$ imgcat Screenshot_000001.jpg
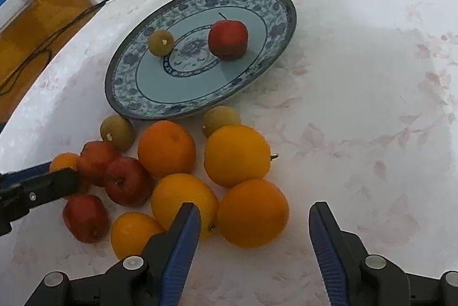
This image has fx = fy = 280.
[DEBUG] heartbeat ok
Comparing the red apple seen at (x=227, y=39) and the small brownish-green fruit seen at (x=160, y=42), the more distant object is the small brownish-green fruit.
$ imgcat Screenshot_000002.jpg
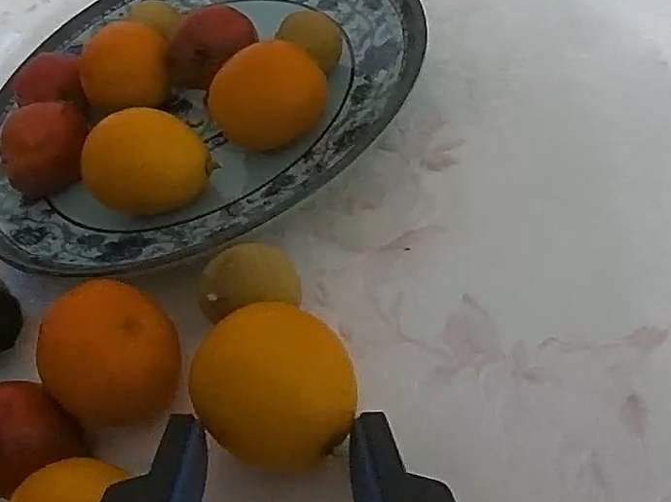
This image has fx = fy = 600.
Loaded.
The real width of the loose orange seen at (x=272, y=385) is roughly 3 centimetres.
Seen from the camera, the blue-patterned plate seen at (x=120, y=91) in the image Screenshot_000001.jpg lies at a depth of 22 centimetres.
